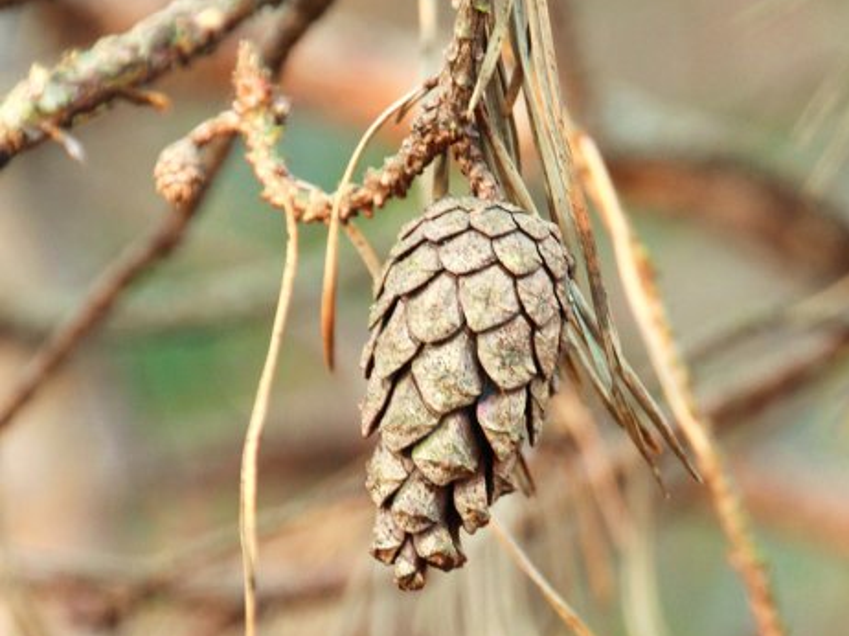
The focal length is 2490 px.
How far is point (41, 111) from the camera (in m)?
0.29
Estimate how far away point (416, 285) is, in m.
0.26
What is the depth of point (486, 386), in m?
0.25
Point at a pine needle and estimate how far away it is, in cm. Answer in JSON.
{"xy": [252, 480], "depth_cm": 28.1}
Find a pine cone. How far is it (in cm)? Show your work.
Location: (458, 374)
Opposite edges: (410, 587), (498, 201)
Size in the image = sqrt((498 - 410)^2 + (587 - 201)^2) = 396 px
Actual size ≈ 4.1 cm
Depth = focal length * actual size / size in the image = 2490 * 4.1 / 396 = 25.8 cm
